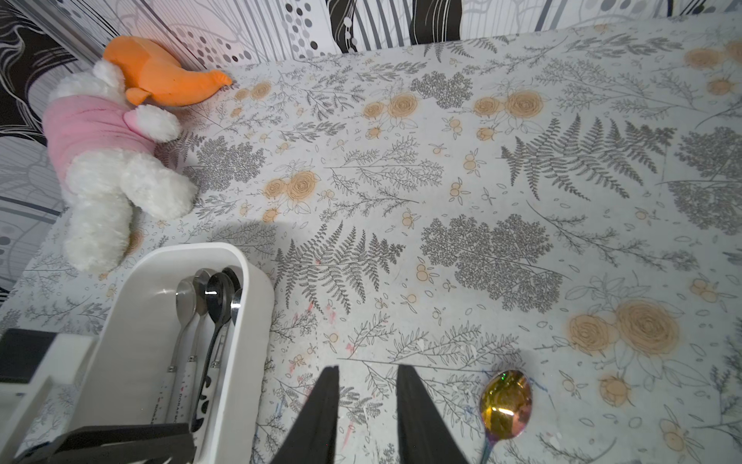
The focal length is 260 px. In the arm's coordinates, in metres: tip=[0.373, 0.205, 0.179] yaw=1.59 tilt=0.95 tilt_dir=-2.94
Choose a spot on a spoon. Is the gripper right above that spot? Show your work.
Spoon: pixel (506, 401)
Spot straight below the gripper: (413, 375)
Offset right in the picture ~ 0.070 m
Offset up in the picture ~ -0.016 m
Picture right, in the arm's axes = (cos(yaw), sin(yaw)) = (cos(1.59), sin(1.59)) = (-0.019, 1.000)
Picture up, in the arm's axes = (-sin(yaw), cos(yaw)) = (-1.000, -0.019)
Move = offset right * picture right + offset up * picture up = 0.070 * (-0.019, 1.000) + (-0.016) * (-1.000, -0.019) = (0.015, 0.070) m
Target = tip + move = (0.373, 0.205) + (0.015, 0.070) = (0.388, 0.275) m
Distance to move = sqrt(0.015**2 + 0.070**2) = 0.072 m
Lined up (within 0.02 m)? 0.072 >= 0.02, so no
